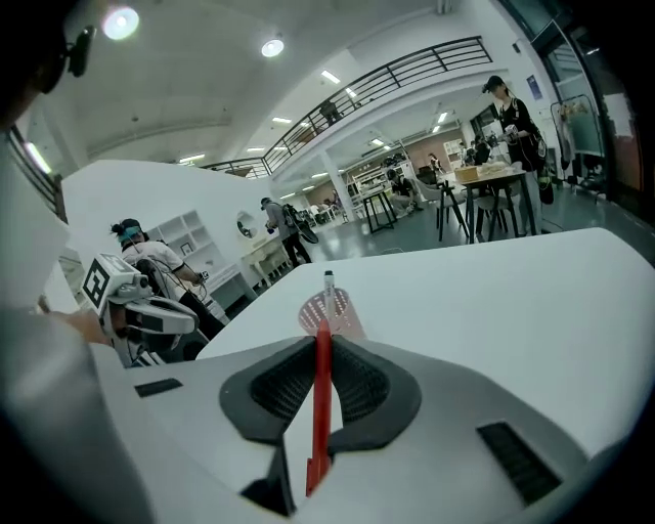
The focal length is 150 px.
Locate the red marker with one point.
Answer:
(319, 415)

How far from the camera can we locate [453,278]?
26.7 cm

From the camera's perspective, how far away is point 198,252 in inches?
83.70

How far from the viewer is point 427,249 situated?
1685 mm

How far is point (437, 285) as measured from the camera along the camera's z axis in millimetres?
278

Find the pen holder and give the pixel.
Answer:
[340, 311]

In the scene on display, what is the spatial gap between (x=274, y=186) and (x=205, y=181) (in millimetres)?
3015

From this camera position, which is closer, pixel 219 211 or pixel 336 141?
pixel 219 211

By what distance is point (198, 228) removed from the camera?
214.0cm

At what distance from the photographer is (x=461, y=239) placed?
1485mm

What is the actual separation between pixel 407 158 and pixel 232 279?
15.776 feet

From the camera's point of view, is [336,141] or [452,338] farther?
[336,141]

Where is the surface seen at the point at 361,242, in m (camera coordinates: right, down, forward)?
(0.715, -0.322, 2.903)

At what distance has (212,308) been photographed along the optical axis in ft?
5.956

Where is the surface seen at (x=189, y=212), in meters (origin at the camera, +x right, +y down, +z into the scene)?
(-2.246, -0.778, 2.052)

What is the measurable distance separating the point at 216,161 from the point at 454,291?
8994 millimetres

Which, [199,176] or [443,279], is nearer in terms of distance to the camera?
[443,279]

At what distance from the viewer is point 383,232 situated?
111.24 inches

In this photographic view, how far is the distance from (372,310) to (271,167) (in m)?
6.254
